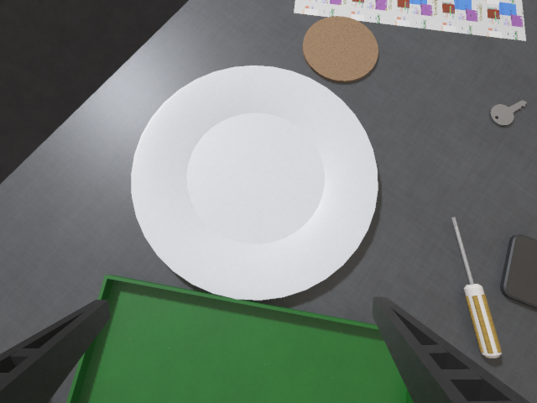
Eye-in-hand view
How much must you move, and which ways, to put your fingers on the key at pixel x=504, y=113 in millimeters?
Right 284 millimeters / up 74 millimeters / forward 307 millimeters
How far would the fingers have to move in a straight line to touch the plate at pixel x=254, y=182 in millimeters?
About 256 millimeters
How far should you strafe to line up with the coaster at pixel x=340, y=49 in millimeters?
Right 94 millimeters
how far ahead along the gripper direction is the screwdriver at pixel x=479, y=310
(in millimeters)
About 195 millimeters
